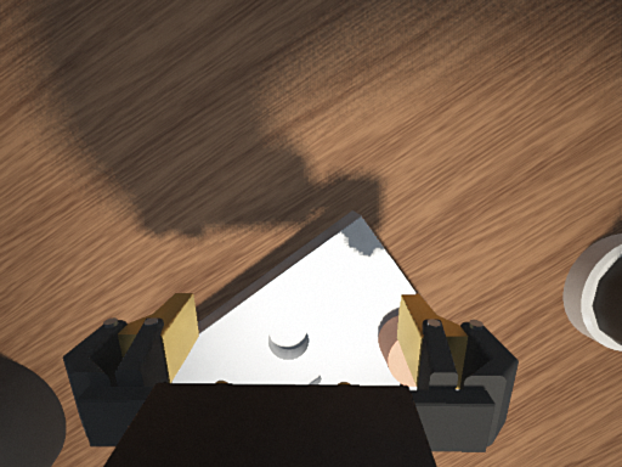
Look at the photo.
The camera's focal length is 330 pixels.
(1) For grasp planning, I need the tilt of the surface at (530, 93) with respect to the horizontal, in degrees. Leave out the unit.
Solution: 0
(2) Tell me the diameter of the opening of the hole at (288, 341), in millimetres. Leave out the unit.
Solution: 28
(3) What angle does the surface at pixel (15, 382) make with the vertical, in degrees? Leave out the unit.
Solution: 8
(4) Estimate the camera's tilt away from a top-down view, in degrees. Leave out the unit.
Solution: 10
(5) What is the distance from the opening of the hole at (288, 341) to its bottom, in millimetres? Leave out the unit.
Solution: 14
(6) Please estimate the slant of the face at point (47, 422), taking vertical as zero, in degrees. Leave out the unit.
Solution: 8
